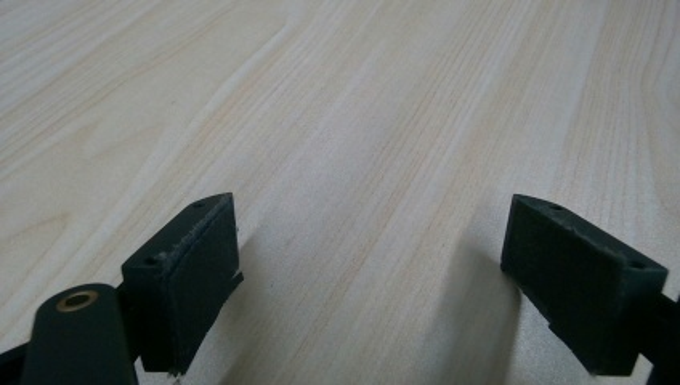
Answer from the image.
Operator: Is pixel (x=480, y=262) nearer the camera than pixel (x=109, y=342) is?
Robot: nope
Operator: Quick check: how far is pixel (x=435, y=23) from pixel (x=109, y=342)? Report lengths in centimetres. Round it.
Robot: 16 cm
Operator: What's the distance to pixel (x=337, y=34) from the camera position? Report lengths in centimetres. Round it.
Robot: 15 cm
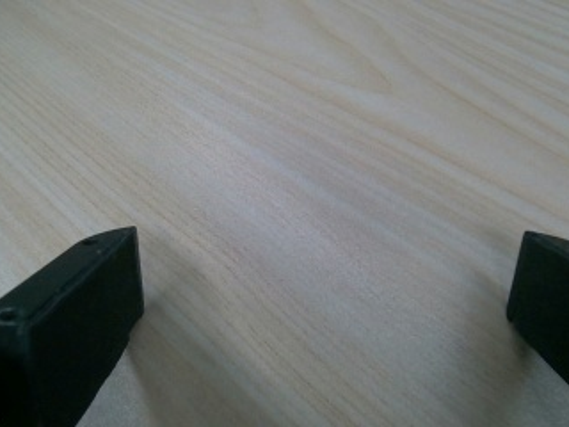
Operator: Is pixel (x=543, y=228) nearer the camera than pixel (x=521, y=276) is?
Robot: nope
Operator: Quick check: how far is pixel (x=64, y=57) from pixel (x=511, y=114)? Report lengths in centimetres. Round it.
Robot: 16 cm
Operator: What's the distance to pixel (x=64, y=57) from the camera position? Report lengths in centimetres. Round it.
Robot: 14 cm
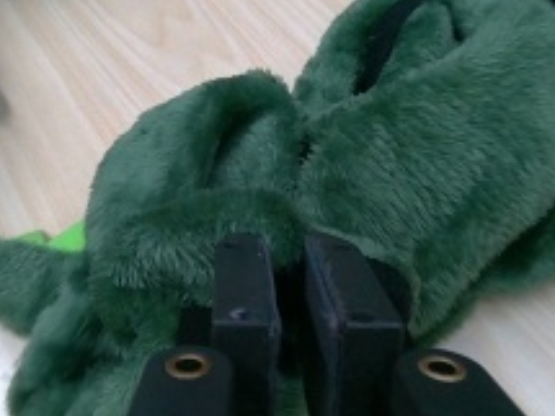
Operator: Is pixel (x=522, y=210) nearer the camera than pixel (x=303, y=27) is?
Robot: yep
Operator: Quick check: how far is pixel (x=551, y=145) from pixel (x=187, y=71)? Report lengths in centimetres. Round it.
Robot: 16 cm
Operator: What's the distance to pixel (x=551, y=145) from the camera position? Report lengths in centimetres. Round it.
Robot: 16 cm
